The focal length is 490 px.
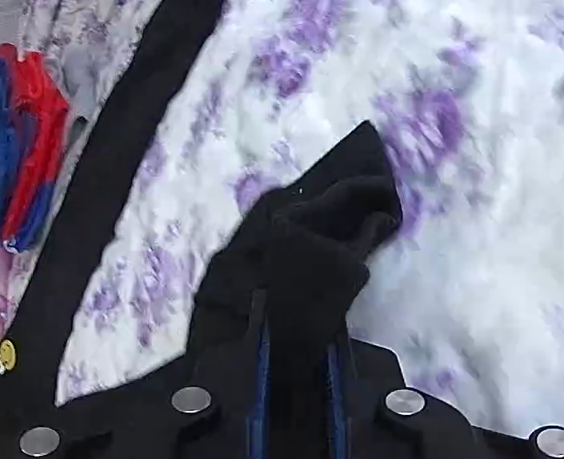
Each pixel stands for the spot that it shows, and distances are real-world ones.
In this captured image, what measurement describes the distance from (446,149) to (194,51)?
0.235m

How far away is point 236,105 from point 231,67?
3.1 centimetres

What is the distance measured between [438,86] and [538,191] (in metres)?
0.046

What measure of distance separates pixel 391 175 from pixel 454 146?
19mm

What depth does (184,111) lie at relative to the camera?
0.289 m

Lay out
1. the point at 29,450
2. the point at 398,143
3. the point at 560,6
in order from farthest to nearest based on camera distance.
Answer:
the point at 398,143 > the point at 560,6 > the point at 29,450

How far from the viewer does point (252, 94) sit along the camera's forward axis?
214 millimetres

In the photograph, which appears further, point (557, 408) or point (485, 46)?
point (485, 46)

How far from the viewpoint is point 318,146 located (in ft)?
0.538

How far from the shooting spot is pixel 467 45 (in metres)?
0.119

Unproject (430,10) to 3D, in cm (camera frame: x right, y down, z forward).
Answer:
(4.5, -6.5, 13.3)

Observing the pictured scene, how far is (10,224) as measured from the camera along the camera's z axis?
582mm

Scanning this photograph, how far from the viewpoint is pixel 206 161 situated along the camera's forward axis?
23.9cm

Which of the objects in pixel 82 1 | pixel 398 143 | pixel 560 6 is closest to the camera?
pixel 560 6

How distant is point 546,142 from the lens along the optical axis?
0.094 meters

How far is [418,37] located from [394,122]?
0.028 meters

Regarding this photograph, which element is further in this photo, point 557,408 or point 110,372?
point 110,372

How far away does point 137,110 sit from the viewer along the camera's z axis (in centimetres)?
36.6

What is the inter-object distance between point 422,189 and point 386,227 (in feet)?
0.044

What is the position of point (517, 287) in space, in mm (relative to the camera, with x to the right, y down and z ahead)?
(48, 13, 93)

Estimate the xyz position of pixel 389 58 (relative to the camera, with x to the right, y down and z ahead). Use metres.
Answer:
(0.034, -0.053, 0.145)

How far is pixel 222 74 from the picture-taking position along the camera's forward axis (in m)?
0.254

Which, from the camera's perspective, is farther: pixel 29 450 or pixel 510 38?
pixel 510 38
